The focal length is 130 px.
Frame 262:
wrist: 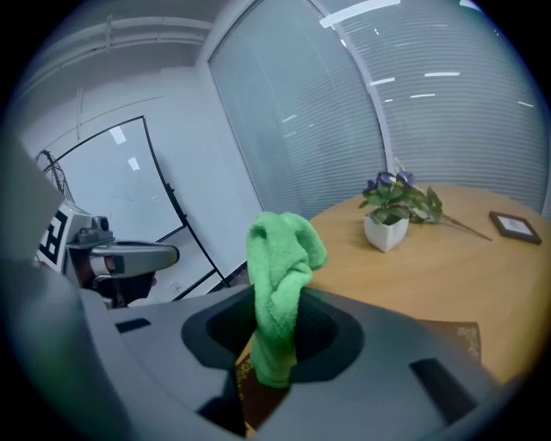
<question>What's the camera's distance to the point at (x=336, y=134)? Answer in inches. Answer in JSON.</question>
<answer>{"answer_in": 22.8}</answer>
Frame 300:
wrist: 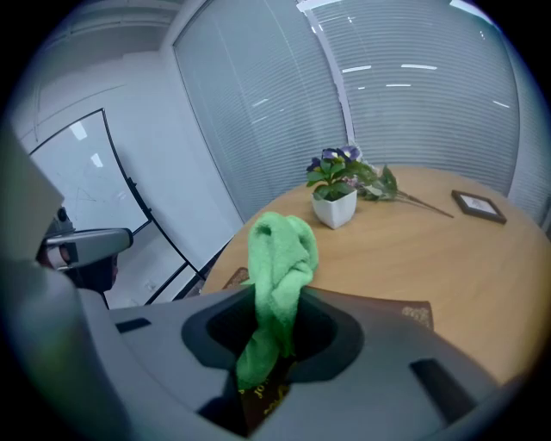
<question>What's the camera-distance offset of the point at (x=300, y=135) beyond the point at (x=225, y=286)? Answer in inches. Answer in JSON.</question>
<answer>{"answer_in": 18.7}</answer>
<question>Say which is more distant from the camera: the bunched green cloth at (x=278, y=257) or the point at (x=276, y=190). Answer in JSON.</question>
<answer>{"answer": "point at (x=276, y=190)"}</answer>
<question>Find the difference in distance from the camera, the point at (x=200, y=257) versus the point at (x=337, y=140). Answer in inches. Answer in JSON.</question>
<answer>{"answer_in": 28.3}</answer>
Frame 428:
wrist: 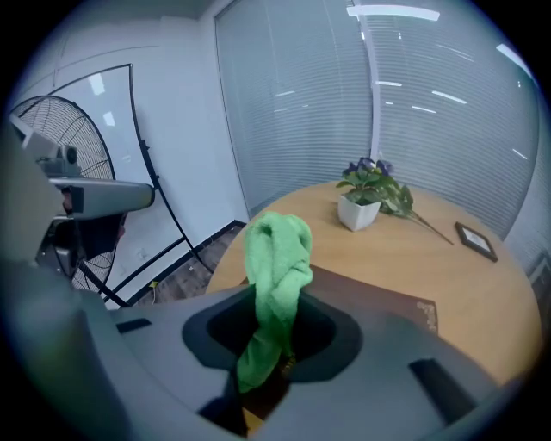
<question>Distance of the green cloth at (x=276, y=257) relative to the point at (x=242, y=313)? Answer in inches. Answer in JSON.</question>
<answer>{"answer_in": 1.8}</answer>
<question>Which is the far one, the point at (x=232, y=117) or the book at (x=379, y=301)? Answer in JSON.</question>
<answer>{"answer": "point at (x=232, y=117)"}</answer>
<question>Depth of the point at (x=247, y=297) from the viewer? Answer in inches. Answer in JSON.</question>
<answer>{"answer_in": 3.2}</answer>
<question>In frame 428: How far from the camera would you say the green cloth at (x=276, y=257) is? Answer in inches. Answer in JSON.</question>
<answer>{"answer_in": 3.7}</answer>
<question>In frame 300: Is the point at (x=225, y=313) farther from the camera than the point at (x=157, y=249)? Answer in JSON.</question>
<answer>{"answer": false}</answer>
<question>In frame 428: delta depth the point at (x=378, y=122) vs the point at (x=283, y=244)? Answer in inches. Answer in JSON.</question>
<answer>{"answer_in": 13.1}</answer>
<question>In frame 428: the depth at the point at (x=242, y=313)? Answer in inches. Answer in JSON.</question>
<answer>{"answer_in": 2.8}</answer>
